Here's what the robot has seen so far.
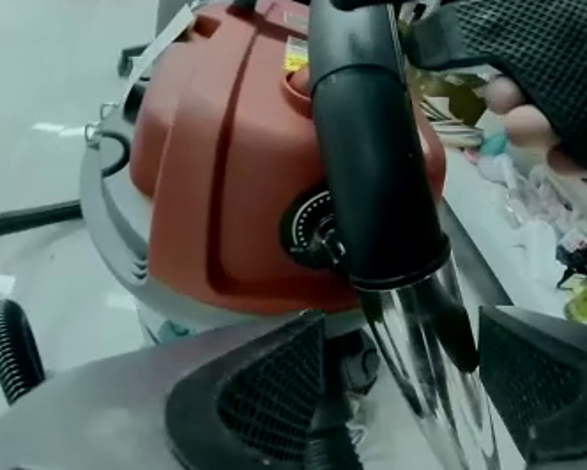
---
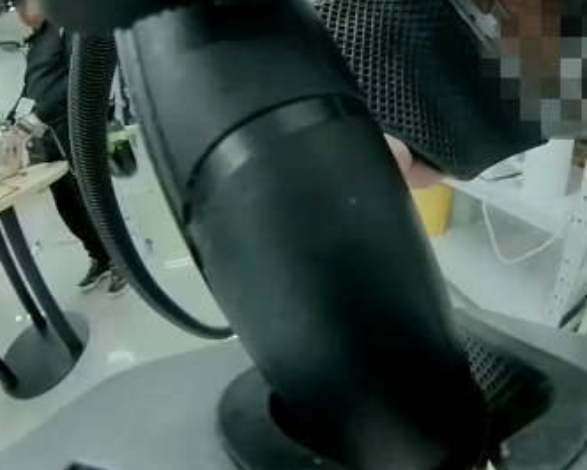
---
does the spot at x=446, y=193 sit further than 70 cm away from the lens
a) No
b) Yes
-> b) Yes
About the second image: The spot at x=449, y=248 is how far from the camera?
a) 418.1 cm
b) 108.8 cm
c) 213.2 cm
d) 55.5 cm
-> b) 108.8 cm
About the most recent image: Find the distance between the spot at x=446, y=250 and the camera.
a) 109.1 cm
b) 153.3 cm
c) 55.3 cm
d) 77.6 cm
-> a) 109.1 cm
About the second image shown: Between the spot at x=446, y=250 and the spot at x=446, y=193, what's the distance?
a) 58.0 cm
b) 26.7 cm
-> b) 26.7 cm
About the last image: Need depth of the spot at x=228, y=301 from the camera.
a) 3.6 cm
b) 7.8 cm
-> b) 7.8 cm
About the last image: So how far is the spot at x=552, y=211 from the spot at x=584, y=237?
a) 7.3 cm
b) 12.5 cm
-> b) 12.5 cm
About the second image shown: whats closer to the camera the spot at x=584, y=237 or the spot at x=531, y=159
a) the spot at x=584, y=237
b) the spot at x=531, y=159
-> a) the spot at x=584, y=237
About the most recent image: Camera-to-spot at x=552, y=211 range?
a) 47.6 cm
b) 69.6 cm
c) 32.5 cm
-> a) 47.6 cm
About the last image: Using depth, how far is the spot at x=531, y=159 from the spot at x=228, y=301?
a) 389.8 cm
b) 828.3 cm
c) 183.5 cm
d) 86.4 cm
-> d) 86.4 cm
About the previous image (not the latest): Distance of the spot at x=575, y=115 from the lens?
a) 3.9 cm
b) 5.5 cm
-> b) 5.5 cm
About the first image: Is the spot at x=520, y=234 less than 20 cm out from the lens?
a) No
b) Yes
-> a) No
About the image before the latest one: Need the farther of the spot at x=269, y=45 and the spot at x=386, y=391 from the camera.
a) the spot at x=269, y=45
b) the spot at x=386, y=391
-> b) the spot at x=386, y=391
